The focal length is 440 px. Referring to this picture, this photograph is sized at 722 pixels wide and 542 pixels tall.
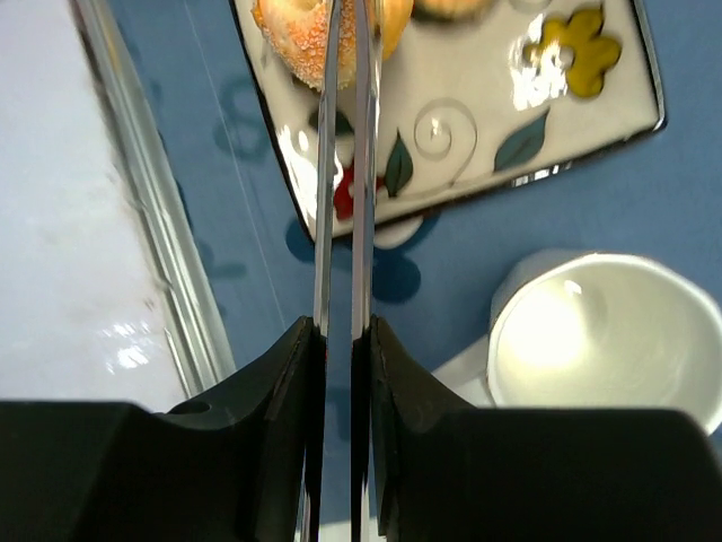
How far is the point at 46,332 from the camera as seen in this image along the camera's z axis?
0.369 m

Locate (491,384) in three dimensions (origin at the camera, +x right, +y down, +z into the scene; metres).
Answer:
(0.051, 0.042, 0.173)

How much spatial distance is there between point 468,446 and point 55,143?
16.34 inches

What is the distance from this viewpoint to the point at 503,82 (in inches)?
9.89

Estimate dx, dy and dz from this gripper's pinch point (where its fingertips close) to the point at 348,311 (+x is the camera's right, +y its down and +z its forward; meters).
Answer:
(-0.003, 0.006, 0.151)

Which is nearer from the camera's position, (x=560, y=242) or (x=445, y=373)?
(x=445, y=373)

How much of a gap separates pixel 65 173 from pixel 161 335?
150 millimetres

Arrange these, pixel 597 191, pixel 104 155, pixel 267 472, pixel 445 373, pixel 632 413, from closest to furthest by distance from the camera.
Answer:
pixel 632 413 → pixel 267 472 → pixel 445 373 → pixel 597 191 → pixel 104 155

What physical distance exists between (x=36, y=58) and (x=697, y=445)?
0.453 m

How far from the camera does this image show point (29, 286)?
36.8 centimetres

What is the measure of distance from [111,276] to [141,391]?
3.73 inches

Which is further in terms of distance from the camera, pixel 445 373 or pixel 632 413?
pixel 445 373

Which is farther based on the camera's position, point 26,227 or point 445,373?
point 26,227

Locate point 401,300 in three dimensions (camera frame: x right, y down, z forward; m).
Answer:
(0.026, 0.015, 0.291)

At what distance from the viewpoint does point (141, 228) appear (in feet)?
1.098

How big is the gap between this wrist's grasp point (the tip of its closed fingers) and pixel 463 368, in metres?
0.103

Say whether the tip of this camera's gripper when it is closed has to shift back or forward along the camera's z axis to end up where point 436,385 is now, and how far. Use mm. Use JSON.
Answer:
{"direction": "back", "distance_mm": 59}

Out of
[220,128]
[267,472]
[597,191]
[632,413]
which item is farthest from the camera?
[220,128]

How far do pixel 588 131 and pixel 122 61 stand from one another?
1.054 feet

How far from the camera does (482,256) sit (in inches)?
10.79

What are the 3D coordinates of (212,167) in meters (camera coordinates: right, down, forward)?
(-0.105, -0.078, 0.312)

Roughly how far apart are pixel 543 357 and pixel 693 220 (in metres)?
0.112

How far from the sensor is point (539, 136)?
24.6 cm

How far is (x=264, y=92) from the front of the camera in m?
0.282

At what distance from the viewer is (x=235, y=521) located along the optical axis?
0.217ft

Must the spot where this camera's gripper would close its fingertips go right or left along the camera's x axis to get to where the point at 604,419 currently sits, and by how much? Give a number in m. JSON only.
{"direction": "right", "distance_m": 0.025}

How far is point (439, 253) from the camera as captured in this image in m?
0.281
